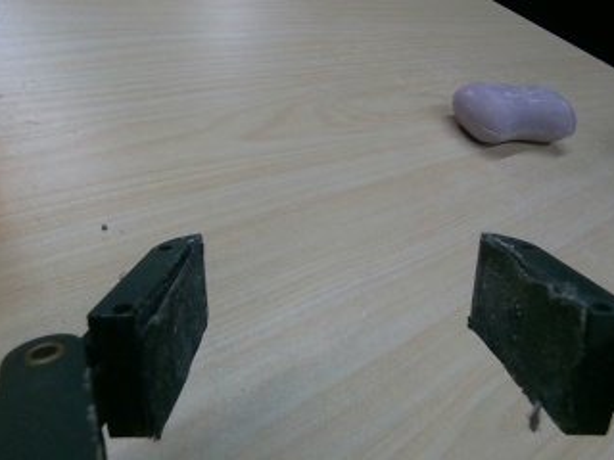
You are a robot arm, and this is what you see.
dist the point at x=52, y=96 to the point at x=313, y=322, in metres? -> It comes to 0.178 m.
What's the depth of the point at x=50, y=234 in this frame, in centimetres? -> It's roughly 15.7 cm from the lens.
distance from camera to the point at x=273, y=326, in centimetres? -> Approximately 15.4 cm.
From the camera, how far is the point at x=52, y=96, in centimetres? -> The camera is 21.4 cm from the point at x=52, y=96.
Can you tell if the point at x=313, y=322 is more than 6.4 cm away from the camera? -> Yes.
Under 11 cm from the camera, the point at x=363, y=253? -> No.
